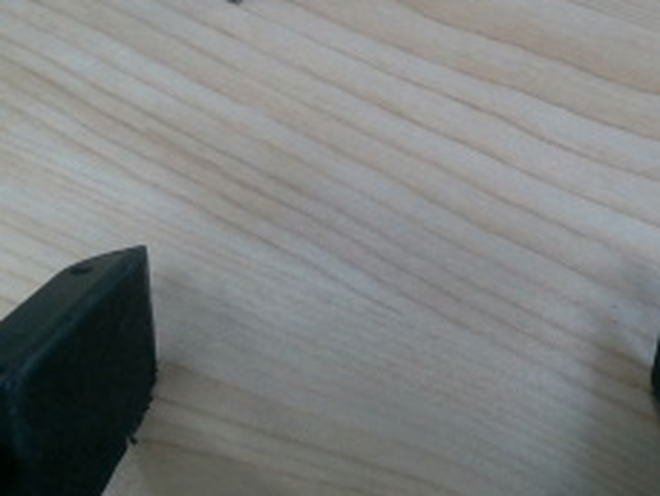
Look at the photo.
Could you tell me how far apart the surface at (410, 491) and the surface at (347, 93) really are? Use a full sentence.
The Euclidean distance from the surface at (410, 491) to the surface at (347, 93) measures 7.8 cm.
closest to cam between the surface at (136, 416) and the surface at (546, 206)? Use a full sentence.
For the surface at (136, 416) versus the surface at (546, 206), closer to the camera is the surface at (136, 416).
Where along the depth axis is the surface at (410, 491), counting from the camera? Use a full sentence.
The surface at (410, 491) lies at roughly 9.4 cm from the camera.
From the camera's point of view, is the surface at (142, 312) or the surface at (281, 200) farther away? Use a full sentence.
Out of the surface at (281, 200) and the surface at (142, 312), the one further from the camera is the surface at (281, 200).
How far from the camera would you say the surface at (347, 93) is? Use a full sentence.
From the viewpoint of this photo, the surface at (347, 93) is 13.0 cm away.
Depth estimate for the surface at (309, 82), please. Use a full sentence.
Judging by eye, the surface at (309, 82) is 13.2 cm from the camera.
